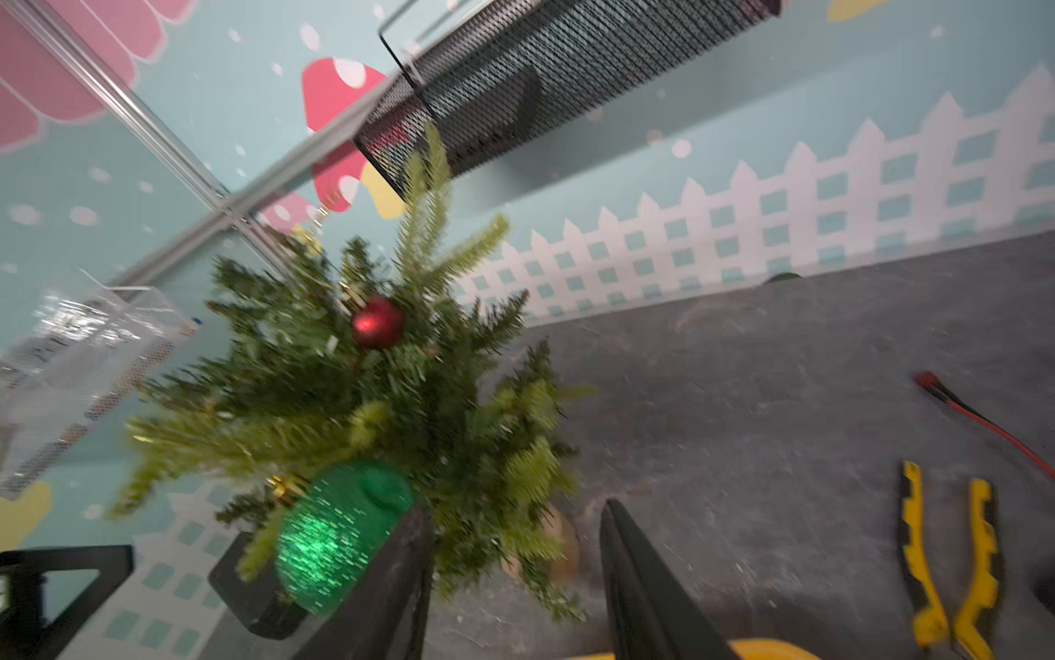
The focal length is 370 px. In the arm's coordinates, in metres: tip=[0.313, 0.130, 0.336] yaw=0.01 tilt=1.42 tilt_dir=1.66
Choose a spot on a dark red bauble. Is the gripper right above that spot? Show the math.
Dark red bauble: pixel (379, 319)
Going straight down, the gripper lands: below the image
Offset right in the image ≈ -0.072 m
Offset up in the image ≈ 0.107 m
Image right, in the arm's axes = (cos(yaw), sin(yaw)) = (cos(0.01), sin(0.01)) = (1.000, 0.010)
Image up, in the arm's axes = (-sin(yaw), cos(yaw)) = (-0.010, 1.000)
Move = offset right × image right + offset up × image up = -0.072 × (1.000, 0.010) + 0.107 × (-0.010, 1.000) = (-0.073, 0.106) m
Target = tip + move = (0.313, 0.130) + (-0.073, 0.106) = (0.240, 0.236) m
Distance to move = √((-0.073)² + 0.106²) = 0.129 m
Lined up (within 0.02 m)? 0.129 ≥ 0.02, so no
